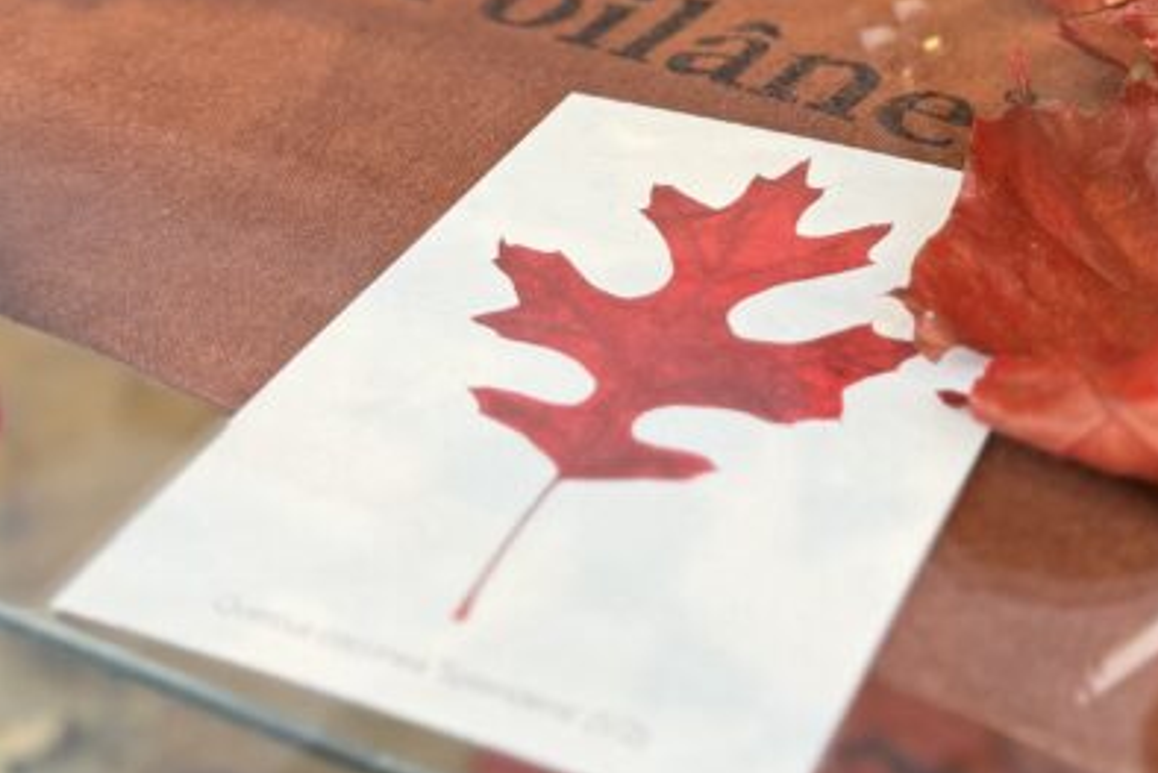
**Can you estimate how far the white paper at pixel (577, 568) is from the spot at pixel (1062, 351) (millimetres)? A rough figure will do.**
70mm

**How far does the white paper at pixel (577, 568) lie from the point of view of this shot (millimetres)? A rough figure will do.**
414mm

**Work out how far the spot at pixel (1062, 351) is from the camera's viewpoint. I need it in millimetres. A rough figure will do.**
427mm

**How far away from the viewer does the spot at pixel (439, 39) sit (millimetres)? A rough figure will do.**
511mm

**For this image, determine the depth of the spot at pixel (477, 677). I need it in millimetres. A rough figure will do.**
402mm

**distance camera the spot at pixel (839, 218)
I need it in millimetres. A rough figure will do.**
466mm

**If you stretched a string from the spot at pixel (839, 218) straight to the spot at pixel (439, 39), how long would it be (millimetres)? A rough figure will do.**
81mm

